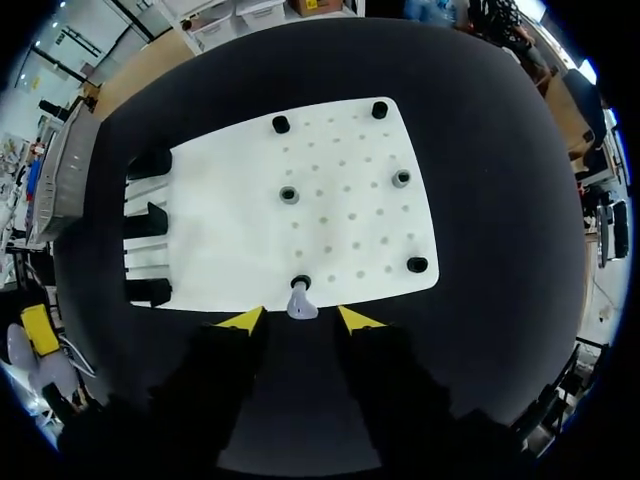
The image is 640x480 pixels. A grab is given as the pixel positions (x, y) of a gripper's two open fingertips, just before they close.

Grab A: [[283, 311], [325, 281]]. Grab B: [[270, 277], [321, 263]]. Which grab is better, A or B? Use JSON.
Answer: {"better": "A", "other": "slips"}

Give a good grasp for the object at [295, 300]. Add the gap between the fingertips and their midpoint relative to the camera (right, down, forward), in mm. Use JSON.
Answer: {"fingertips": [[277, 298], [332, 288]], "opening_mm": 38, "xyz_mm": [-2, 40, 136]}

